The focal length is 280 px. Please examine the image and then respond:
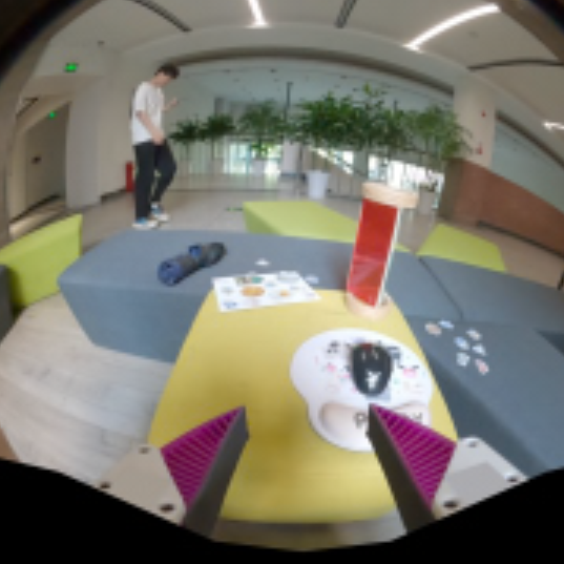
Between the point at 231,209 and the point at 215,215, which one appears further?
the point at 231,209

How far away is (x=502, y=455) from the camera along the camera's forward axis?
323mm

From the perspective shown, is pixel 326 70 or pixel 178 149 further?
pixel 178 149

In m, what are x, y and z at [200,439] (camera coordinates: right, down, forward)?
(-0.040, 0.072, 0.109)

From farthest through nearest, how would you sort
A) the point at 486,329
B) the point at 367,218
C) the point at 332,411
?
the point at 486,329, the point at 367,218, the point at 332,411

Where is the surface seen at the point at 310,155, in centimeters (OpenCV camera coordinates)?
(48.4, -233.9, 470.8)

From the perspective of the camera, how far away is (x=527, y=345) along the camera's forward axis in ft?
1.713

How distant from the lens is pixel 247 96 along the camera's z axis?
215.87 inches

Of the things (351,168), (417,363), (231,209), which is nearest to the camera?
(417,363)

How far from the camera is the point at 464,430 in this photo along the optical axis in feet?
1.384

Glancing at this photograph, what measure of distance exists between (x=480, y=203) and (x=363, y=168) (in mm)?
2323

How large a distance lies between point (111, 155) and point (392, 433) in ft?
17.860

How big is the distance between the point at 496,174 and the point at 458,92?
69.75 inches

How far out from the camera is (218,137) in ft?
18.496

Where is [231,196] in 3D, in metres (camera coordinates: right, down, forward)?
(-0.731, -1.223, 3.788)

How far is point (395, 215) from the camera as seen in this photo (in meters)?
0.431

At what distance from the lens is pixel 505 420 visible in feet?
1.102

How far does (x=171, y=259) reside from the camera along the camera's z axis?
70.4 cm

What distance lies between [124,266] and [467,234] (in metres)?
1.930

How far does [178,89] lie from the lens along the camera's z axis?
16.774ft

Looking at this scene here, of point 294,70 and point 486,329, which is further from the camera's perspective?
point 294,70

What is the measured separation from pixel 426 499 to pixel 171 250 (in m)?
0.966

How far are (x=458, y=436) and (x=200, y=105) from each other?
7515mm
